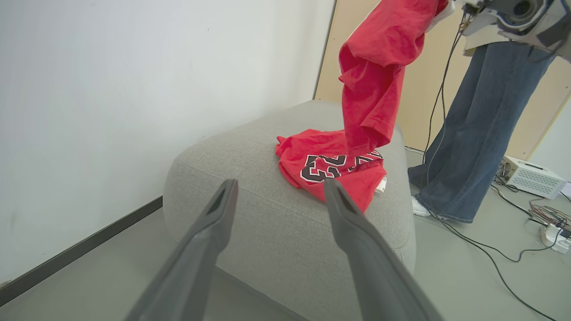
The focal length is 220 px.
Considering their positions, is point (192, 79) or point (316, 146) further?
point (192, 79)

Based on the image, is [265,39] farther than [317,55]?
No

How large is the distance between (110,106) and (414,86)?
1817 mm

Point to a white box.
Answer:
(533, 176)

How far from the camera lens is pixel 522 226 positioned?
107.7 cm

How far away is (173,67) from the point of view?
2.116 feet

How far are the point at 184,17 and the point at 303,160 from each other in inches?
21.72

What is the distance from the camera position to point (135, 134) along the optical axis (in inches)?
24.17

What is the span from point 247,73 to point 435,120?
4.747 feet

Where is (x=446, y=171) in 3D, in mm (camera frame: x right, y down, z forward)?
(690, 72, 905)

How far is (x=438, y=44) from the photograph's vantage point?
4.693 ft

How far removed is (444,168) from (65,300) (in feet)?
4.279

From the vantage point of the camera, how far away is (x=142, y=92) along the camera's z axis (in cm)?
59.1

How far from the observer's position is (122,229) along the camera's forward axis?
0.661 meters

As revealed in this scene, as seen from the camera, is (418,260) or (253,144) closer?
(253,144)

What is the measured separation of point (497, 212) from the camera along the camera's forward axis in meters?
1.173

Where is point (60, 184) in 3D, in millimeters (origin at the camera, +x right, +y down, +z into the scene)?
(-521, 71, 482)

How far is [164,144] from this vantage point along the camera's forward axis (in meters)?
0.714

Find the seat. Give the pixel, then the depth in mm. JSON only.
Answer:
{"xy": [286, 240], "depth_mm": 381}
